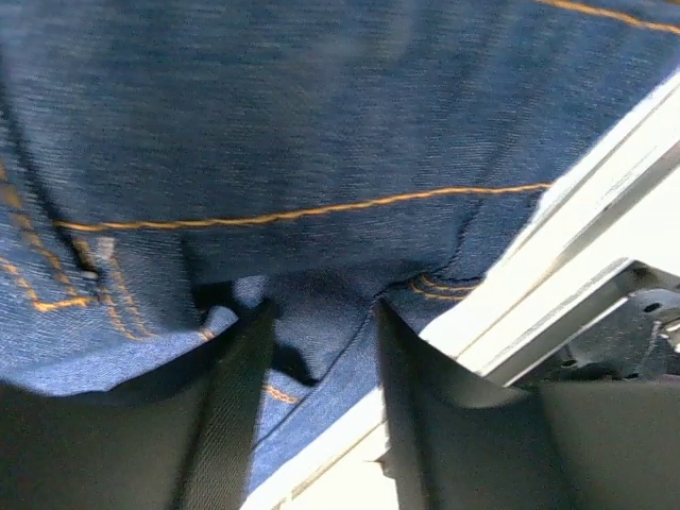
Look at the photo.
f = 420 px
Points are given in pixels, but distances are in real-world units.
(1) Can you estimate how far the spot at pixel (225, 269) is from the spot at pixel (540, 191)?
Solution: Roughly 101 mm
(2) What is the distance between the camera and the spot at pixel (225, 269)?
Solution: Roughly 124 mm
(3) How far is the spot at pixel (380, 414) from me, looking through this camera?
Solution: Roughly 229 mm
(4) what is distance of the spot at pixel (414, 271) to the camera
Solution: Roughly 143 mm
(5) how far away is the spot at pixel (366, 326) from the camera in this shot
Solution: Roughly 159 mm
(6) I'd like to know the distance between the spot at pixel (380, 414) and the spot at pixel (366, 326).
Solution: Roughly 93 mm
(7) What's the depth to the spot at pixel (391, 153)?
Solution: Roughly 109 mm
